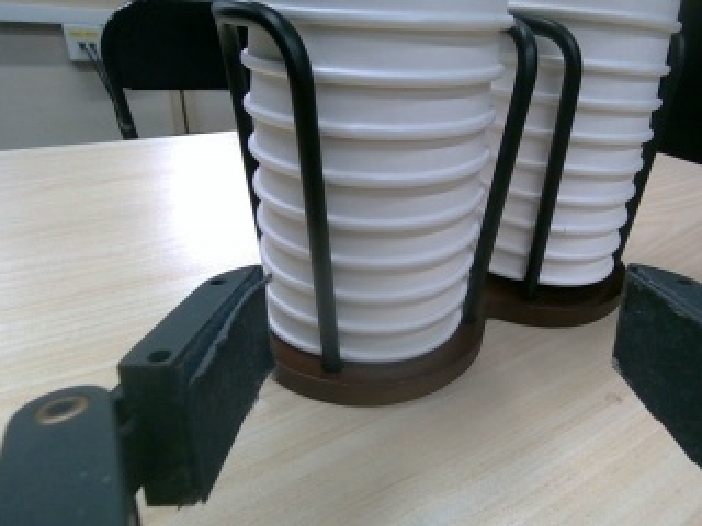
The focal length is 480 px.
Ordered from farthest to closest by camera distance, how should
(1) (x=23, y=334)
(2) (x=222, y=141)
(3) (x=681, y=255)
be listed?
(2) (x=222, y=141) > (3) (x=681, y=255) > (1) (x=23, y=334)

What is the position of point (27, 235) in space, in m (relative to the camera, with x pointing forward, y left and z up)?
(0.290, 0.185, 0.016)

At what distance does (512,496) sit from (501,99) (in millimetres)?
143

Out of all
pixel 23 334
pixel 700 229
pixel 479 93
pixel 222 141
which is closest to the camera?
pixel 479 93

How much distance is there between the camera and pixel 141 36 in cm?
89.5

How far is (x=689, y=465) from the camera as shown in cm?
15.2

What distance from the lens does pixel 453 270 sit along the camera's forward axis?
0.17 m

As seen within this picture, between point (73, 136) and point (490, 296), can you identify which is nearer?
point (490, 296)

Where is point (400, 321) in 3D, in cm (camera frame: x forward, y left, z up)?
(17.2, -1.8, -2.1)

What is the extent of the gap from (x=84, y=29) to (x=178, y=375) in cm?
148.5

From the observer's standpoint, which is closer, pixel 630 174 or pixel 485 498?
pixel 485 498

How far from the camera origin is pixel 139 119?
4.677ft

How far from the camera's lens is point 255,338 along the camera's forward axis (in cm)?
9.3

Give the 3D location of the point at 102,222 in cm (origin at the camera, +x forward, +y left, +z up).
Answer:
(30.8, 15.2, 2.5)

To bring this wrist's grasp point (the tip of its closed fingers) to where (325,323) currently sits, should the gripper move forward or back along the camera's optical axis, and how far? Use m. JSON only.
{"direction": "forward", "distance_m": 0.056}

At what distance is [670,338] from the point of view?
8.0 cm

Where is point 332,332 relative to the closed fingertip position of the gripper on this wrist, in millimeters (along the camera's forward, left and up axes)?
(58, 27, -17)

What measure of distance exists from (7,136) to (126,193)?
1.25 metres

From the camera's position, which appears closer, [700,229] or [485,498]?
[485,498]

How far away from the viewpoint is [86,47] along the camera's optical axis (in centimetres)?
128.0

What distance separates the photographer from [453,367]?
18.4 cm

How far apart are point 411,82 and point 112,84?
100.4 cm

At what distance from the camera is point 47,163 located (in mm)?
399

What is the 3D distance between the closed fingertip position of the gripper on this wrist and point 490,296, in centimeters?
12.2

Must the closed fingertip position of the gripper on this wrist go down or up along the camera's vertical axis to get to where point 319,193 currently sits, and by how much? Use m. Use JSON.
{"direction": "up", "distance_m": 0.028}

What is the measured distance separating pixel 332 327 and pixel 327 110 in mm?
74

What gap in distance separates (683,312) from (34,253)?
0.30 m
